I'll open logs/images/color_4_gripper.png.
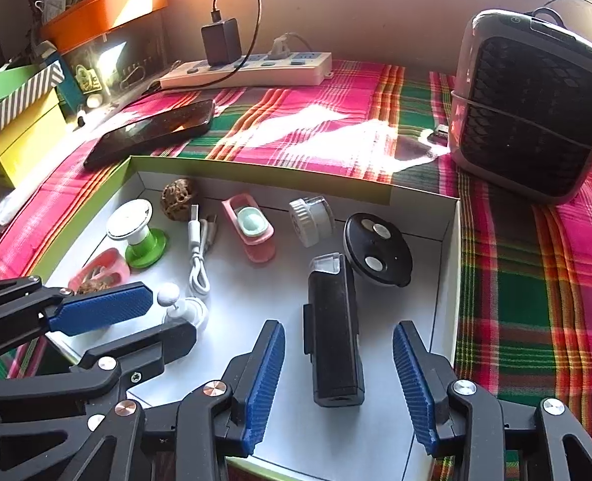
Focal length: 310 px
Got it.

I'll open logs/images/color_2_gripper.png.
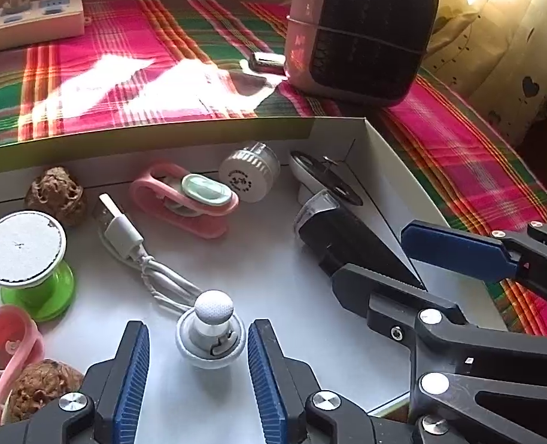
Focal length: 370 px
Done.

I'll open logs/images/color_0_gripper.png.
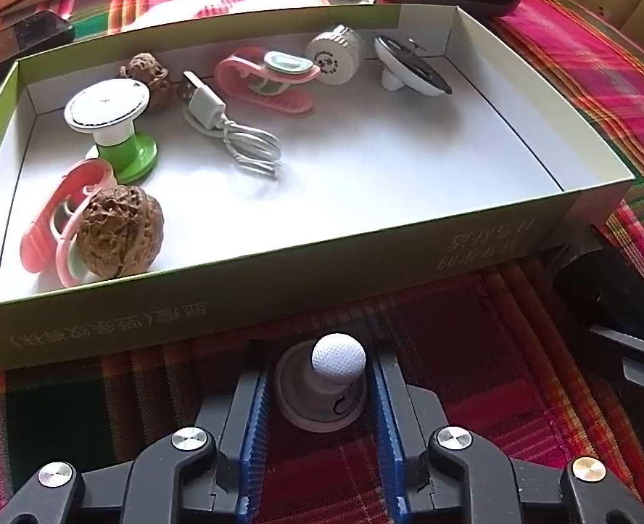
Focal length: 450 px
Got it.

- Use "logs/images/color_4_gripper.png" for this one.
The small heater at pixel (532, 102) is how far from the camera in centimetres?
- 13.8 centimetres
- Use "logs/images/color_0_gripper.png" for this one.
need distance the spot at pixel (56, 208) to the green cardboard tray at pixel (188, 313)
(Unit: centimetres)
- 6.8 centimetres
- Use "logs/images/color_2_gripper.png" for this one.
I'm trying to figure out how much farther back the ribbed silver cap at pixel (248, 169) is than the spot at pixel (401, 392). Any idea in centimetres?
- 2.7 centimetres
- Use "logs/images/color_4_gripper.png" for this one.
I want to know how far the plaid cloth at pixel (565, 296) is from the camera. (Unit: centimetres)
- 13.3 centimetres
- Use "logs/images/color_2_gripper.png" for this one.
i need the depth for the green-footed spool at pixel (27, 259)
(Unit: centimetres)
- 10.3 centimetres
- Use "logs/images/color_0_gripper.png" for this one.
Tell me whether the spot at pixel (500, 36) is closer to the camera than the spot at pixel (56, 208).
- No
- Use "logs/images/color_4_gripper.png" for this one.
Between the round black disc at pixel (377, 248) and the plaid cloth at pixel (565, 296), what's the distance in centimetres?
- 12.6 centimetres
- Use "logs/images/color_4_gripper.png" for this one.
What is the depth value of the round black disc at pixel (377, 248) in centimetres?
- 15.1 centimetres
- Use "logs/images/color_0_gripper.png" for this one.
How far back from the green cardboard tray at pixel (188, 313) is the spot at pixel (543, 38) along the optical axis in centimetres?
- 17.6 centimetres
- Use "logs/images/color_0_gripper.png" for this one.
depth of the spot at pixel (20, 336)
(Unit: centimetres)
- 10.1 centimetres
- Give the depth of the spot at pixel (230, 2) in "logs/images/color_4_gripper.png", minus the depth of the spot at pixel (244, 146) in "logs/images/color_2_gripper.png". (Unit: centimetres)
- 25.3 centimetres
